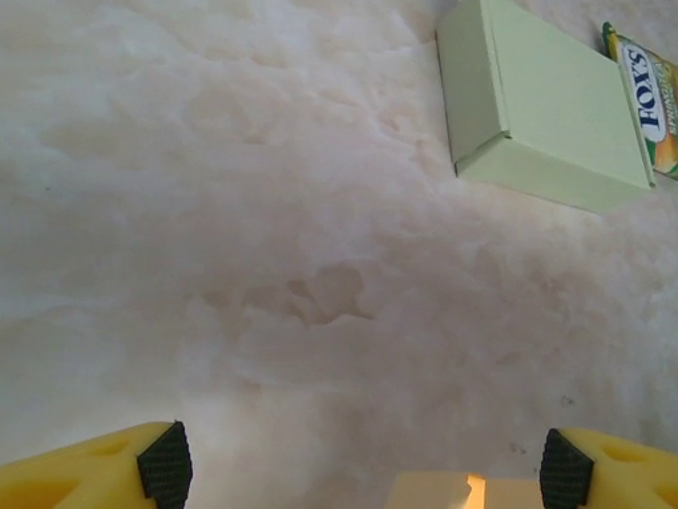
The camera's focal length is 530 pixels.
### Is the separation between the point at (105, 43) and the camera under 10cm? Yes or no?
no

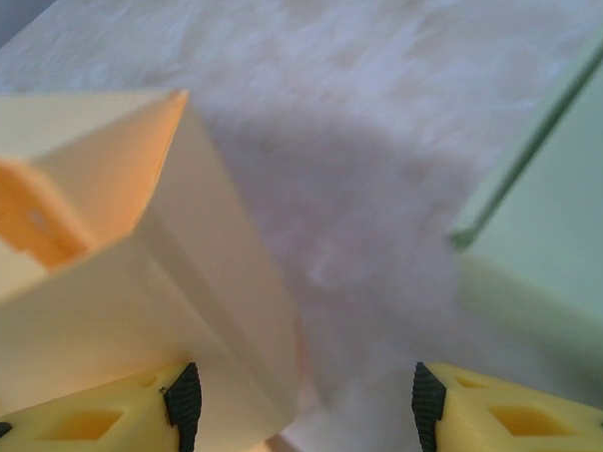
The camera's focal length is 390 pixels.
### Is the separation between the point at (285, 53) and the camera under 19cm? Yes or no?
no

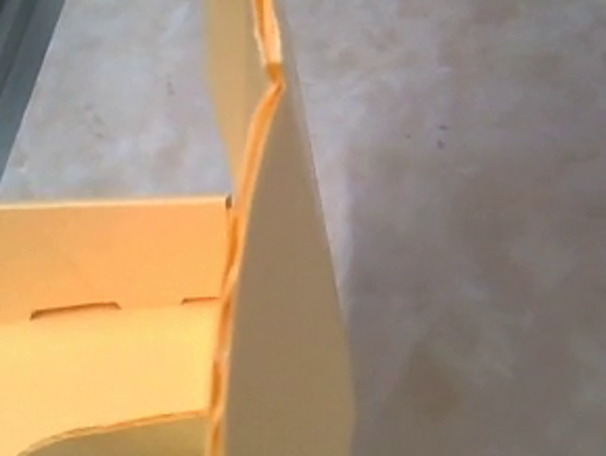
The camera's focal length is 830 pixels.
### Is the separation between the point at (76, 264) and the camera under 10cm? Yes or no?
no

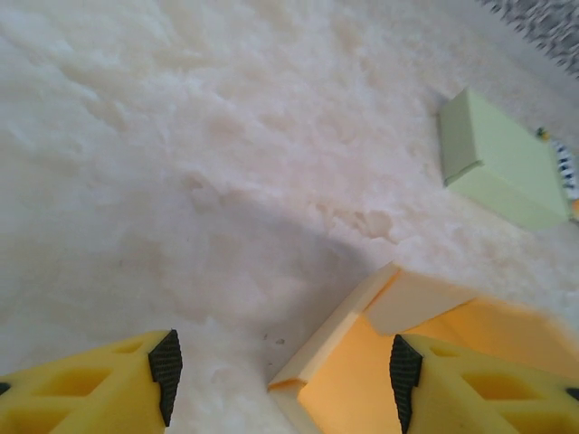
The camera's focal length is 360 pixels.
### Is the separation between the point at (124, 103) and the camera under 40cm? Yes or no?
yes

